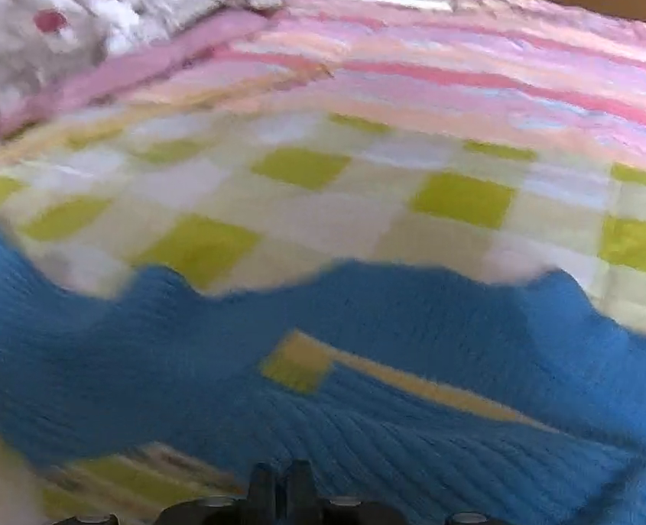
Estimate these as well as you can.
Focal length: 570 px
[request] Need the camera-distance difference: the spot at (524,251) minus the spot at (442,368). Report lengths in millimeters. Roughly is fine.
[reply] 78
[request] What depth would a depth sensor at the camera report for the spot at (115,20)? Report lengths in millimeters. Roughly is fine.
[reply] 615
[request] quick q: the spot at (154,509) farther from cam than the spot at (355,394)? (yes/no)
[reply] No
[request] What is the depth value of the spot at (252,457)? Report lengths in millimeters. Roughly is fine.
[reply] 180
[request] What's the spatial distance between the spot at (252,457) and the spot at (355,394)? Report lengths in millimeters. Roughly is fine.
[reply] 43
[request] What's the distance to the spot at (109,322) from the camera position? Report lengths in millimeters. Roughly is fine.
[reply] 221
